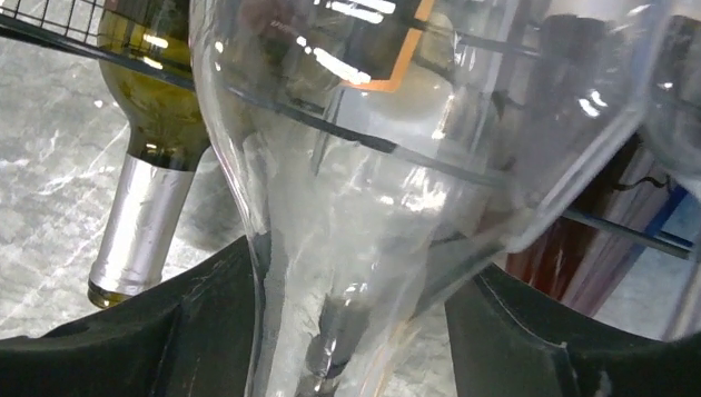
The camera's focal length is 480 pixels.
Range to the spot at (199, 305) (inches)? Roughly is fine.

Approximately 4 in.

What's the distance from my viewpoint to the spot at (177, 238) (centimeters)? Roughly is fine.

The camera is 27 cm from the spot at (177, 238).

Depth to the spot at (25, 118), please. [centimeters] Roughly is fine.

Close to 27 cm.

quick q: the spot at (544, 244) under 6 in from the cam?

No.

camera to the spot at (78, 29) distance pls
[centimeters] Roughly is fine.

26 cm or so.

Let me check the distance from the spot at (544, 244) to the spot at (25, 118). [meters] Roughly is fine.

~0.28 m

